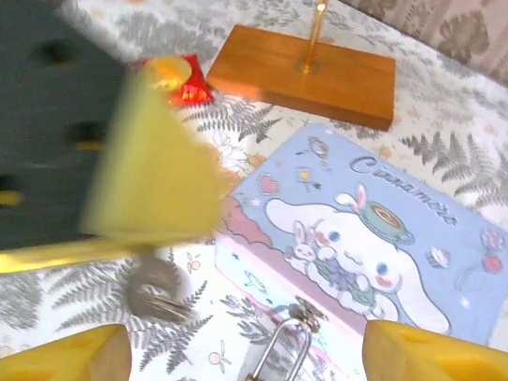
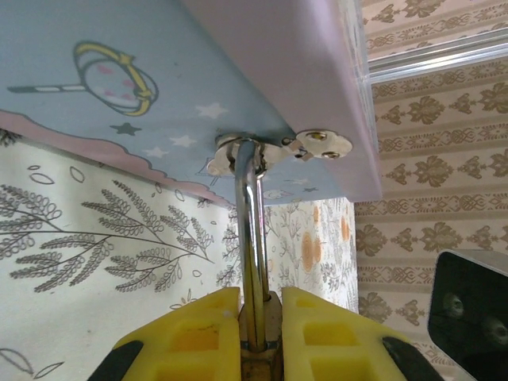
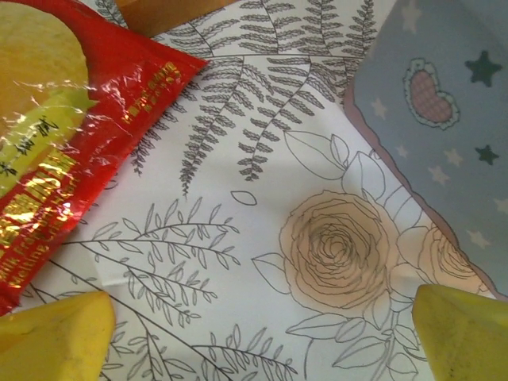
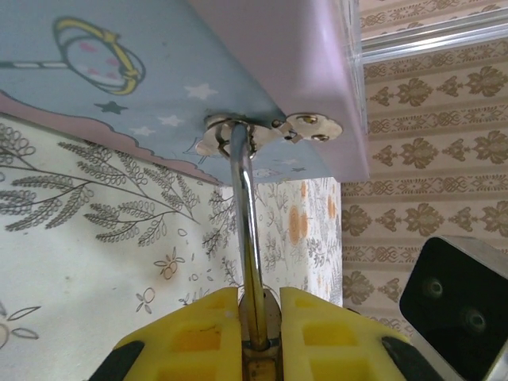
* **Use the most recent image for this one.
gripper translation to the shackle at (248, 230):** 0.4 centimetres left; 3.0 centimetres up; 0.6 centimetres back.
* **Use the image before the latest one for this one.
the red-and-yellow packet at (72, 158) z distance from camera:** 9.5 centimetres.
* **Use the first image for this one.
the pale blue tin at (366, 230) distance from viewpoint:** 23.7 centimetres.
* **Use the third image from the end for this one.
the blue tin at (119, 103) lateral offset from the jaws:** 2.9 centimetres left.
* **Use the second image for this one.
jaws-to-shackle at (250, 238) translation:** 0.3 centimetres left; 3.2 centimetres up; 1.2 centimetres back.
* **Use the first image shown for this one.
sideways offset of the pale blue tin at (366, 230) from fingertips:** 8.1 centimetres right.
